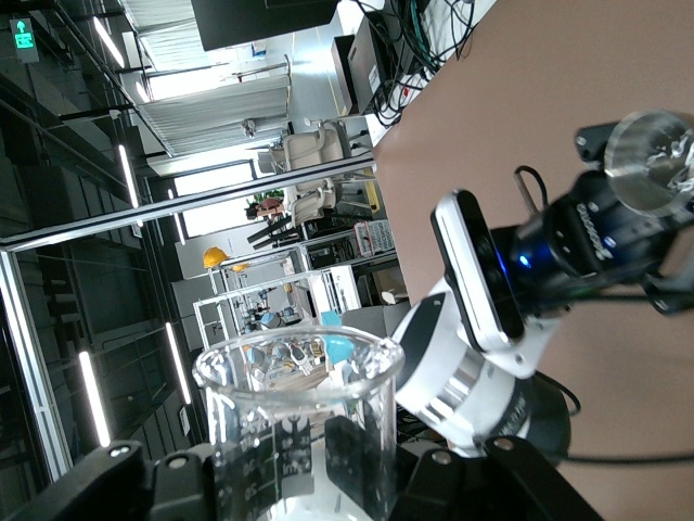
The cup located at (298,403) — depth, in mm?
97 mm.
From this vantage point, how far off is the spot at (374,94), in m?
1.138 m.
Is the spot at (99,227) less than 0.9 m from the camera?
No.
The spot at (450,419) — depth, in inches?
10.4 in.
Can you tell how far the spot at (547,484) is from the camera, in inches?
3.4 in.
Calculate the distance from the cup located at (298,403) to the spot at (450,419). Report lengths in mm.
194 mm.
